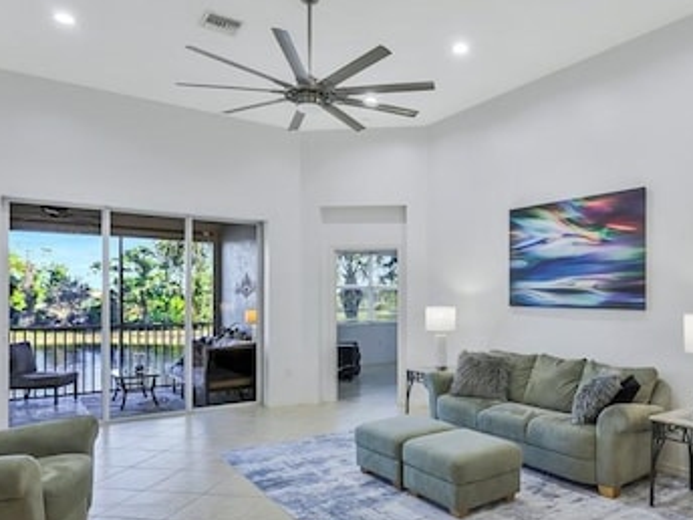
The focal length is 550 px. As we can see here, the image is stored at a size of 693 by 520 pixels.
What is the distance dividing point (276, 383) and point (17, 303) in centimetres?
285

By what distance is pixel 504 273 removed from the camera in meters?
5.82

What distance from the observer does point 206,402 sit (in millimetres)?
7049

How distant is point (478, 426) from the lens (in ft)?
15.0

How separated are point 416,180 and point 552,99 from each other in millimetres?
2184

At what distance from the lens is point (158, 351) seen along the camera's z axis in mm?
6897

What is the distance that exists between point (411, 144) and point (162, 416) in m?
4.45

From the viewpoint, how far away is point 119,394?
687 cm

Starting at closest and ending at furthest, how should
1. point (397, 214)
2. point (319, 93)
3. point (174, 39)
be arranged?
point (319, 93)
point (174, 39)
point (397, 214)

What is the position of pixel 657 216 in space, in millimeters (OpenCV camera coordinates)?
(2593, -356, 4282)

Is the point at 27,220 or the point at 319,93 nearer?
the point at 319,93

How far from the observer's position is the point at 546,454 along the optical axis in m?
3.92

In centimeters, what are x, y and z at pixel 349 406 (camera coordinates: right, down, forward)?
(9, 188, 699)

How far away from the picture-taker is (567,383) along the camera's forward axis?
4.47 m

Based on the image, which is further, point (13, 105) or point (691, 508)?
point (13, 105)

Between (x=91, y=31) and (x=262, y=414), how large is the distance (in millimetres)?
4179

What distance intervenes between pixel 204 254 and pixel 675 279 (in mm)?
5286

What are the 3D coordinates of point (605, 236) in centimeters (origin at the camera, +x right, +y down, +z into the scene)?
(234, -20, 469)

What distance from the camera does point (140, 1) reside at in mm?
4516

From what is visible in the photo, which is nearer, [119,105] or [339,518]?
[339,518]

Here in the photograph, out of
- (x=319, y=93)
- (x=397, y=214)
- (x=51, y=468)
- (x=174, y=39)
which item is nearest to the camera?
(x=51, y=468)

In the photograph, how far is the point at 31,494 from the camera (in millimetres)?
2779

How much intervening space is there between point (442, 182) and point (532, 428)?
3.59 meters
